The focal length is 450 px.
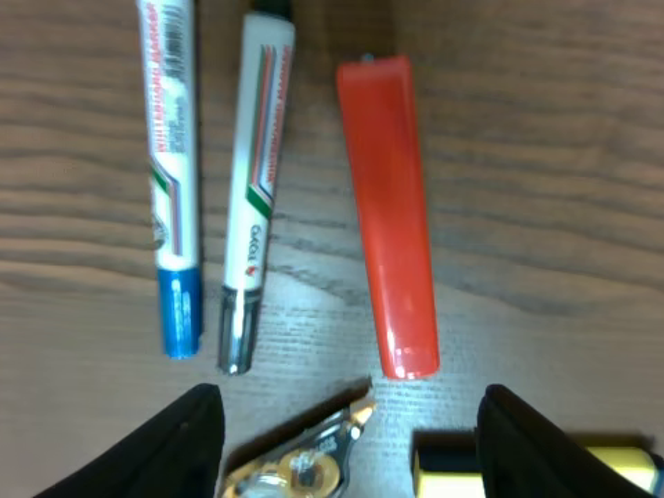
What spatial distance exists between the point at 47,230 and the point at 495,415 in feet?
0.571

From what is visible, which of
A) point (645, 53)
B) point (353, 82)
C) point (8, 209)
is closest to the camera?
point (353, 82)

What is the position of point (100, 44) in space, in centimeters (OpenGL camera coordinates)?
(-7.9, 6.9, -15.4)

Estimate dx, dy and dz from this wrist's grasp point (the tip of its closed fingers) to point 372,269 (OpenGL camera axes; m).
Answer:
(0.011, 0.028, -0.046)

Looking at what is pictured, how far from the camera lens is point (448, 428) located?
20.6 cm

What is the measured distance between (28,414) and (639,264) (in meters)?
0.274

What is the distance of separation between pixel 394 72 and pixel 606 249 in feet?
0.377

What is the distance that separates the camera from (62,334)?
0.193 m

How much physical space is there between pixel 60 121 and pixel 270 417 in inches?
5.78

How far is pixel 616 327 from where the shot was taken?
187mm

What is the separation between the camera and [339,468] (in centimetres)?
20.1

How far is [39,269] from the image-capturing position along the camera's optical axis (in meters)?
0.182

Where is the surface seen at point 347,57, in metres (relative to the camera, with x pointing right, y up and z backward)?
(0.006, 0.065, -0.153)

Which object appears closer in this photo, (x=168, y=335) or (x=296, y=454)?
(x=168, y=335)

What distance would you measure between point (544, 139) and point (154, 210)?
0.469 feet

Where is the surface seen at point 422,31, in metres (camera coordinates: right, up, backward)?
(0.031, 0.073, -0.150)

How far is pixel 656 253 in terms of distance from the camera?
17.5cm

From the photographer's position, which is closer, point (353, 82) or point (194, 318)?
point (353, 82)

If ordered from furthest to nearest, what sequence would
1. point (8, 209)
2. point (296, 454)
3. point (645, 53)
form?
point (296, 454), point (8, 209), point (645, 53)

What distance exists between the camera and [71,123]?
16.3 centimetres

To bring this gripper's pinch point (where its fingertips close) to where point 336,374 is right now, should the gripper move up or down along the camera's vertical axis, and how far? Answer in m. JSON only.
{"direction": "down", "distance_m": 0.021}

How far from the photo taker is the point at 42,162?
16.8cm

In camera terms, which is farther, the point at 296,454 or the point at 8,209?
the point at 296,454

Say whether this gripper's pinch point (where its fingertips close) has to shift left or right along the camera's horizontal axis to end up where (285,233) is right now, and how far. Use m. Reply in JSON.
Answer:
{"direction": "left", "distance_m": 0.020}

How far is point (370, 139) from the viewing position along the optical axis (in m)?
0.131

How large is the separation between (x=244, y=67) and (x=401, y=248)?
0.076 meters

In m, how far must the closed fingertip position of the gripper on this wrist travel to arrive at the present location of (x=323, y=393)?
0.110
